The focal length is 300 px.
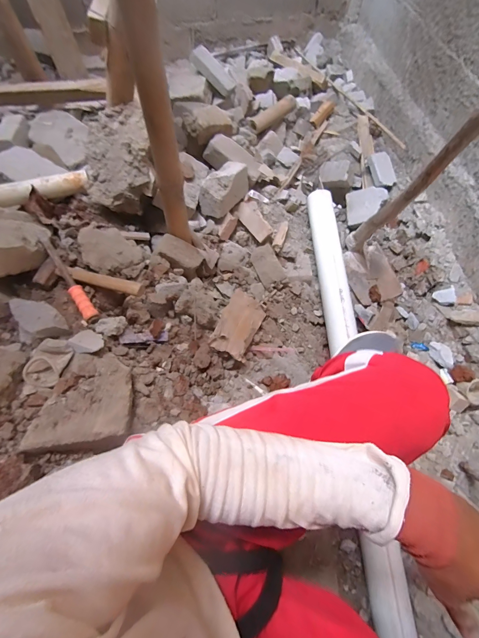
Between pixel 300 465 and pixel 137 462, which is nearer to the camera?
pixel 137 462

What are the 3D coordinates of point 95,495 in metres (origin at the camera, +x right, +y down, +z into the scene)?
(-0.097, 0.119, 0.204)

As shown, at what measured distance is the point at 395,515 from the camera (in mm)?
248

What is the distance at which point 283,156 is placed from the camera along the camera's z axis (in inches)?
47.36

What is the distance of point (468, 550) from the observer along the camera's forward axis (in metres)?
0.24

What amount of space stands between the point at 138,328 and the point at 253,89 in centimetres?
116.6

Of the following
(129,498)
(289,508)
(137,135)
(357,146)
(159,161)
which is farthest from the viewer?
(357,146)

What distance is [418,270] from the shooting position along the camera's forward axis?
3.372ft

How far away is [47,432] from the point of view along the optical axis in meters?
0.53

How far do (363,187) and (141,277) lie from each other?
2.951 ft

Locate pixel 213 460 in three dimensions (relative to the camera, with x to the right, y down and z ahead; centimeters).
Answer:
(-2.5, 13.5, 28.9)

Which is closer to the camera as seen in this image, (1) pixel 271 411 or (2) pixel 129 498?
(2) pixel 129 498

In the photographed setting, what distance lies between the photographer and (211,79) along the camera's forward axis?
1218mm

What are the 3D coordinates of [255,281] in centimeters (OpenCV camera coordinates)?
(5.0, -11.6, 93.6)

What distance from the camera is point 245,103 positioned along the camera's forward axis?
1239 millimetres

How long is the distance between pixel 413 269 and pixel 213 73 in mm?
1078

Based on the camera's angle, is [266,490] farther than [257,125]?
No

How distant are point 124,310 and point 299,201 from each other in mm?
751

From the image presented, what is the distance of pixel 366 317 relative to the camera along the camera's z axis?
38.08 inches

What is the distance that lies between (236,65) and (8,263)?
1.39m

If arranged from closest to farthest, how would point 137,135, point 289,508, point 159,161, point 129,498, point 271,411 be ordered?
1. point 129,498
2. point 289,508
3. point 271,411
4. point 159,161
5. point 137,135

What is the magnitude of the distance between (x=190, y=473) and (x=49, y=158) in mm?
1194

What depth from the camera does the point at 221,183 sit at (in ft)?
3.04
